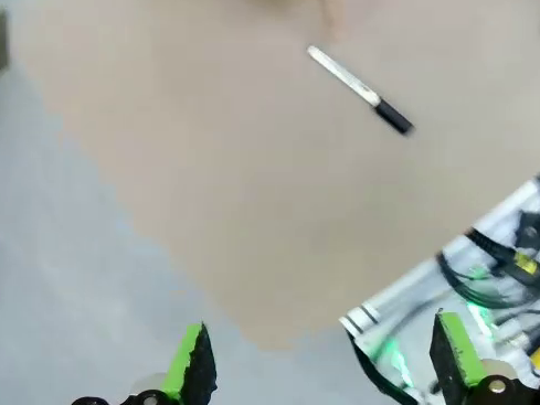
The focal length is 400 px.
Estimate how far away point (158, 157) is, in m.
0.437
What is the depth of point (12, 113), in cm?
131.8
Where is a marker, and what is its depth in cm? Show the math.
Pixel: (388, 113)
Edge pixels: (311, 46), (409, 131)
Apparent span = sqrt((409 - 311)^2 + (131 - 46)^2) = 130 px
Actual span ≈ 13.7 cm
Depth = focal length * actual span / apparent span = 400 * 13.7 / 130 = 42.2 cm
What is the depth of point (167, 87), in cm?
41.7
